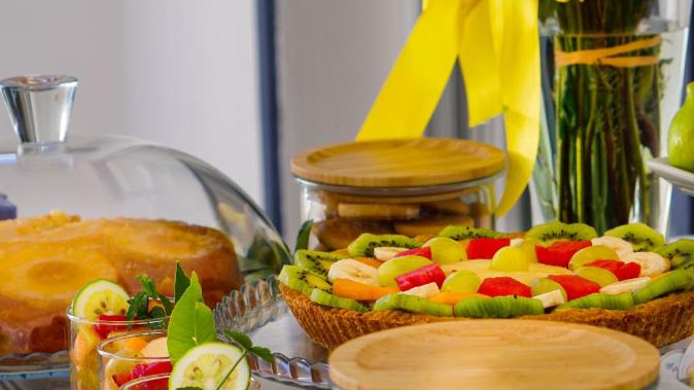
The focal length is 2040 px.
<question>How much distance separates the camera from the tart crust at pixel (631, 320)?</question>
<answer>1.17 metres</answer>
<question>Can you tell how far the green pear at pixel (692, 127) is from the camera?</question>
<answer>1.33 metres</answer>
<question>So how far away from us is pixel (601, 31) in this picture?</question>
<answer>1.50 metres</answer>
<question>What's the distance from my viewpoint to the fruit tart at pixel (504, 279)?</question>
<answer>1.21 metres</answer>
